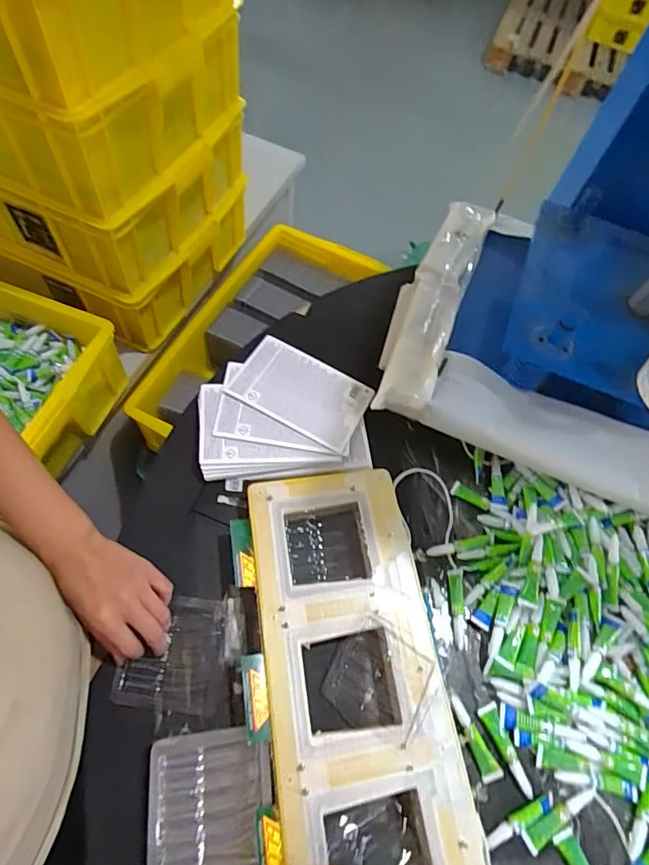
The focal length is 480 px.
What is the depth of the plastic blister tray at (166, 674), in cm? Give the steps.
Edge pixels: (180, 596), (180, 714)
Real span ≈ 12.0 cm
Span in pixels = 714 - 596 = 118 px
Depth = focal length · real span / span in pixels = 480 · 12.0 / 118 = 48.8 cm
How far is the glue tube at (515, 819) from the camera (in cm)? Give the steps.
Edge pixels: (487, 846), (552, 795)
Real span ≈ 7.7 cm
Span in pixels = √((552 - 487)² + (846 - 795)²) = 83 px
Depth = focal length · real span / span in pixels = 480 · 7.7 / 83 = 44.5 cm
